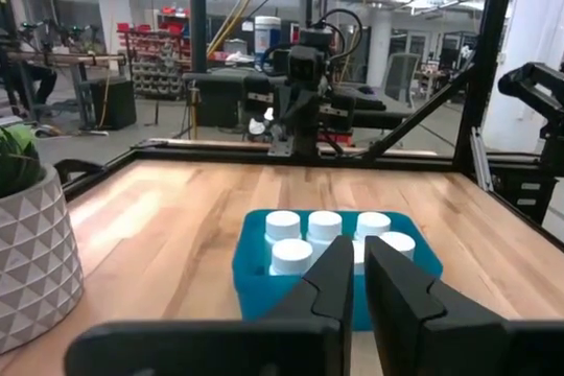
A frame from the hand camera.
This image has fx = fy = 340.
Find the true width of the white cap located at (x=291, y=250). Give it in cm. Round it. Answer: 3cm.
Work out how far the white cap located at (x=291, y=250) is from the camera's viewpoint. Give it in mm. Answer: 303mm.
